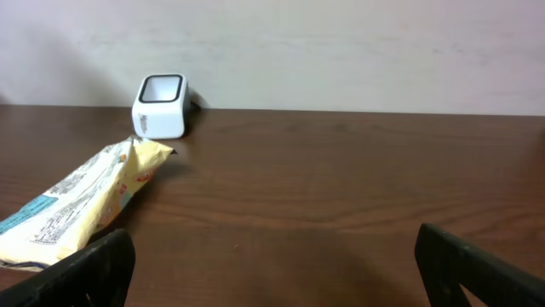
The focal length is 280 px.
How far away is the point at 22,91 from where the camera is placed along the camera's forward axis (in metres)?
0.631

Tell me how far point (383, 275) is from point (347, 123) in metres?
0.334

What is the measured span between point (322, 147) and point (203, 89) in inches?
11.46

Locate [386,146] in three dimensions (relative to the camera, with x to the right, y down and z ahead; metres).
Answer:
(0.196, -0.010, 0.466)

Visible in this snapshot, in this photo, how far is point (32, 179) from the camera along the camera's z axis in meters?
0.403

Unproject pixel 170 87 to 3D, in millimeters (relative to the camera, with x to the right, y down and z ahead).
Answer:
(-185, -121, 513)

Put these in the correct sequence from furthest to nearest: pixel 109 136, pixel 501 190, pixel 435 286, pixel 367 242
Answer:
pixel 109 136
pixel 501 190
pixel 367 242
pixel 435 286

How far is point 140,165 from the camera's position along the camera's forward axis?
32.8 cm

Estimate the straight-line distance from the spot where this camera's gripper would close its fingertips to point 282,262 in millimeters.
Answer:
196

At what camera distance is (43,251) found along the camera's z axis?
23.3 cm

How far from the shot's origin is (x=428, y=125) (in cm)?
52.9

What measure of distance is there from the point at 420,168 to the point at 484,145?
0.511 feet

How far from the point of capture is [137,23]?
1.734 ft

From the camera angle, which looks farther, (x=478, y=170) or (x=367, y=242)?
(x=478, y=170)

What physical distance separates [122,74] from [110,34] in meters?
0.080

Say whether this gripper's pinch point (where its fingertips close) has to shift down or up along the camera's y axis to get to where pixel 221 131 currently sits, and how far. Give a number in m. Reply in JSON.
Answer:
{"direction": "up", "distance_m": 0.073}

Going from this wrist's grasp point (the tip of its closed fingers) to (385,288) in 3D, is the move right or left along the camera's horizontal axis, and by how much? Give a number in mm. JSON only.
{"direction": "right", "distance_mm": 105}

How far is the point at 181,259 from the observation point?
0.921ft

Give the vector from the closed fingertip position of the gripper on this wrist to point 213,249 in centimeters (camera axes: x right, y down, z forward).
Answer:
(-6.0, 6.7, 19.6)

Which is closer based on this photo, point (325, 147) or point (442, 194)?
point (442, 194)

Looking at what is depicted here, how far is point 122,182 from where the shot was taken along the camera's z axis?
0.305m

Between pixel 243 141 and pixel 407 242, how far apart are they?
29.8 centimetres

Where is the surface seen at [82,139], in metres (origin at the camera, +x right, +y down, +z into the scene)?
(-0.347, -0.024, 0.506)

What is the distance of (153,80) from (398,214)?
464 mm

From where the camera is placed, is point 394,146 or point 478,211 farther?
point 394,146

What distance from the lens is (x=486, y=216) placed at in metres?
0.323

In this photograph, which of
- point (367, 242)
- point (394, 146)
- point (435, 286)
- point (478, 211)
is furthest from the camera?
point (394, 146)
